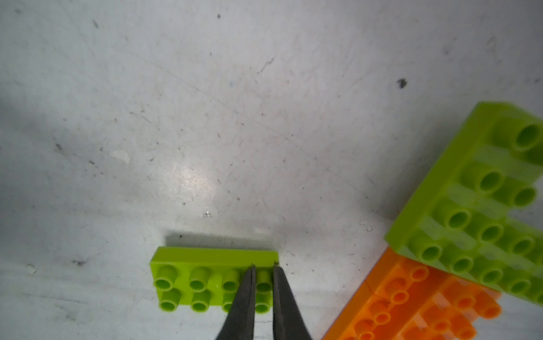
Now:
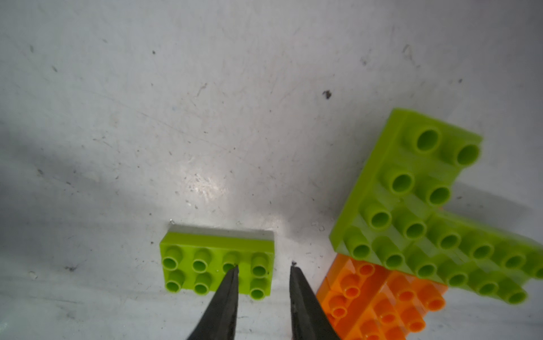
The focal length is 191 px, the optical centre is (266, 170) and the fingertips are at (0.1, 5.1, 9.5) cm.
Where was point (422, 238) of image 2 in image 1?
[490, 243]
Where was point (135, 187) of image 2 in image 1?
[171, 172]
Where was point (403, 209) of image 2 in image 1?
[475, 211]
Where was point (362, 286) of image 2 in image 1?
[409, 291]
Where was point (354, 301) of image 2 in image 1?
[397, 307]
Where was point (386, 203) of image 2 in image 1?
[462, 203]
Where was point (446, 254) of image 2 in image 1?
[504, 260]
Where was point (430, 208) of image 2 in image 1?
[505, 211]
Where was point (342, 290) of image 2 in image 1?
[387, 295]
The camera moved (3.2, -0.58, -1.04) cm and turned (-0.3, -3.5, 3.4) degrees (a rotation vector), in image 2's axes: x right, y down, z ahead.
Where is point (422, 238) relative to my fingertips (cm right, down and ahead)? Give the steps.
Match in image 1: (490, 243)
Lens distortion: small
With the camera's turn undone = (490, 243) rotated by (0.3, 3.5, -3.4) degrees = (524, 233)
Shift in x = 524 - 422 = 102 px
Pixels from centre = 524 - 266 = 258 px
Depth = (focal length × move right - pixels from centre × move ahead) / shift = (191 × 3.2 - 258 × (-1.04)) / 102 = (611.2 - (-268.32)) / 102 = 879.52 / 102 = 8.6 cm
Right of the camera ≈ 7.1 cm
Down from the camera ≈ 2.9 cm
From the fingertips = (right, down, depth) - fingertips = (7.1, 2.9, 8.6) - (0.1, 5.1, 9.5) = (7.0, -2.2, -0.9) cm
Between the fingers? no
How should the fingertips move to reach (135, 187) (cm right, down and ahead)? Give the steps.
Match in image 1: (171, 172)
Lens distortion: small
With the camera's turn undone = (171, 172) rotated by (0.3, 3.5, -3.4) degrees = (185, 176)
Shift in x = 185 - 135 = 50 px
Pixels from centre = 185 - 266 = -81 px
Depth = (focal length × move right - pixels from centre × move ahead) / shift = (191 × 3.2 - (-81) × (-1.04)) / 50 = (611.2 - 84.24) / 50 = 526.96 / 50 = 10.5 cm
Right of the camera = (x - centre x) × depth / focal length = (135 - 266) × 10.5 / 191 = -7.2 cm
Down from the camera = (y - centre y) × depth / focal length = (187 - 170) × 10.5 / 191 = 0.9 cm
From the fingertips = (right, down, depth) - fingertips = (-7.2, 0.9, 10.5) - (0.1, 5.1, 9.5) = (-7.3, -4.2, 1.0) cm
Between the fingers? no
